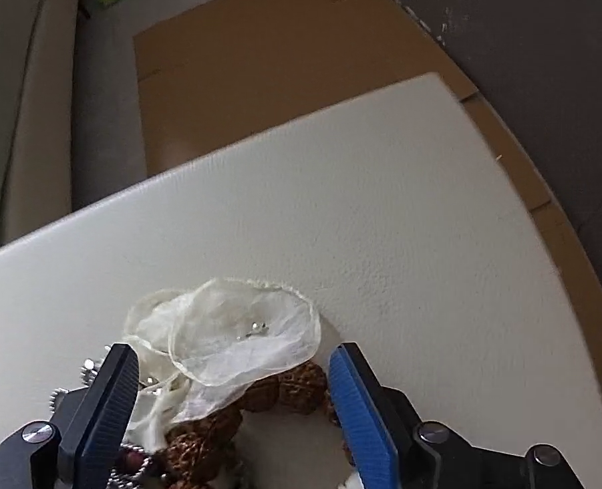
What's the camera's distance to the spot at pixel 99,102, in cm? approx. 92.7 centimeters
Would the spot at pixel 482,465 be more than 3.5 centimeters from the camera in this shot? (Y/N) Y
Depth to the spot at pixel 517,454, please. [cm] approx. 11.9 centimeters
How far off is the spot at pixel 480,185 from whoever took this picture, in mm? approx. 162 millimeters
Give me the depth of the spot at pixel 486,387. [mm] approx. 132 millimeters
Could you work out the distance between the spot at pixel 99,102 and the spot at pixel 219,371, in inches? approx. 39.9 inches
